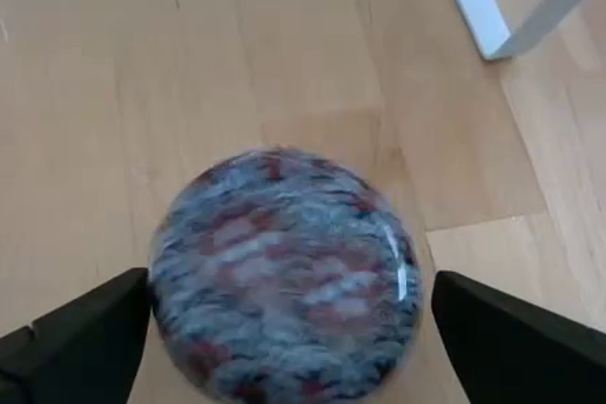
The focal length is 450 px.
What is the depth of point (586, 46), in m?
0.179
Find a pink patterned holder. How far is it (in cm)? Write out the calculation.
Pixel: (287, 272)
Edge pixels: (157, 298), (418, 269)
Size in pixels = sqrt((418 - 157)^2 + (298 - 269)^2) = 263 px
True size: about 5.8 cm
Depth = focal length * true size / size in pixels = 450 * 5.8 / 263 = 9.9 cm
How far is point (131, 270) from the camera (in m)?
0.104
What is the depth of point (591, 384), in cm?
6.3
